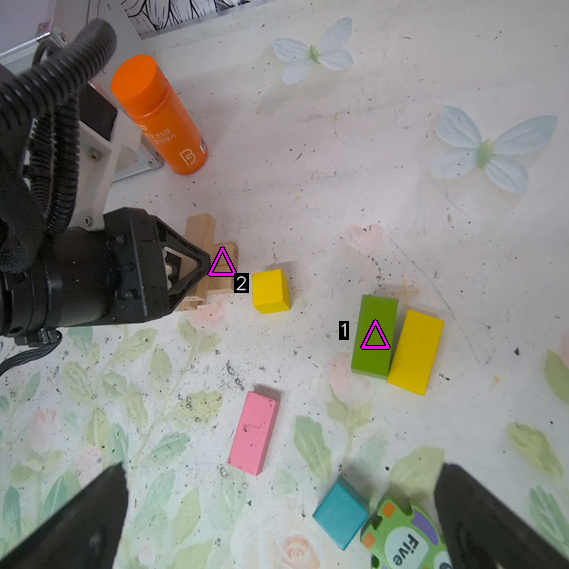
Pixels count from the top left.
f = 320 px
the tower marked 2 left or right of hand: Left.
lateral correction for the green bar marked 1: Right.
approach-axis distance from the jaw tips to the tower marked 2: 25.5 cm.
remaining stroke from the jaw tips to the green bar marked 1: 15.9 cm.
